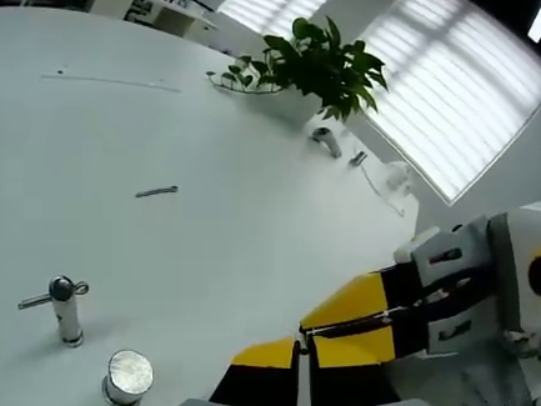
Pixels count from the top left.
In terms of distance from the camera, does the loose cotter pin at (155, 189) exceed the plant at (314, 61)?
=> No
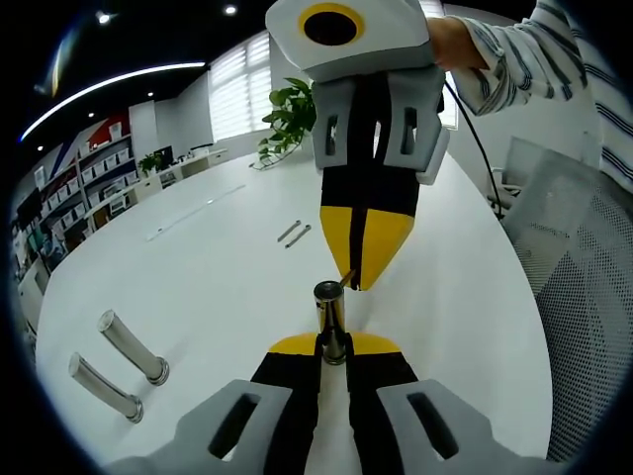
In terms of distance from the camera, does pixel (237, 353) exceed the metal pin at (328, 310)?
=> Yes
